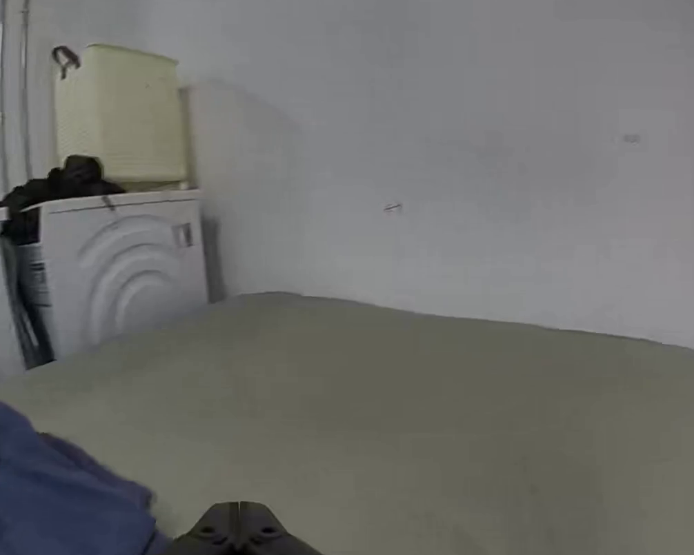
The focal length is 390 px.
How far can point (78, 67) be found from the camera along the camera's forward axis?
88.7cm

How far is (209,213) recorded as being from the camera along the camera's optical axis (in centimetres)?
132.5

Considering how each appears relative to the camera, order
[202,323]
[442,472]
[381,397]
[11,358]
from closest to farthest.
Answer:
1. [442,472]
2. [381,397]
3. [11,358]
4. [202,323]

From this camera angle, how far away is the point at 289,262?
4.013 ft

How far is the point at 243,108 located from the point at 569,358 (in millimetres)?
1148

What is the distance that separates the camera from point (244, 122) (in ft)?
3.961

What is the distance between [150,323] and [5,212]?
502 millimetres

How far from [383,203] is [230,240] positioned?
55.1 cm

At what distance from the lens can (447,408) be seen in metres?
0.486

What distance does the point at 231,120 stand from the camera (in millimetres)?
1226

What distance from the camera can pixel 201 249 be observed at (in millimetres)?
1183

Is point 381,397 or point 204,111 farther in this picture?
point 204,111

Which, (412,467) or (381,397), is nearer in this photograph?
(412,467)

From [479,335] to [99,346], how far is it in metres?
0.816

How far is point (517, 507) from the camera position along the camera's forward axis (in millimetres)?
294

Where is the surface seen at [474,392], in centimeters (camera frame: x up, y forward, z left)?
(-15.6, 53.5, -18.8)

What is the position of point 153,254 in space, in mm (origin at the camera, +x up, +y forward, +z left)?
(75, 996, 530)

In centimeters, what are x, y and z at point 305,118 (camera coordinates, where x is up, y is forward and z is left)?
(47.6, 112.4, 10.2)

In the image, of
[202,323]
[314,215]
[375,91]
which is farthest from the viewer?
[314,215]

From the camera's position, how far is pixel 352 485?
33.0cm

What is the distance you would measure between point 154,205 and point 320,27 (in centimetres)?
73.0

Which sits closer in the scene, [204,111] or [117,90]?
[117,90]

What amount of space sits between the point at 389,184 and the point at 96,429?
0.909 metres
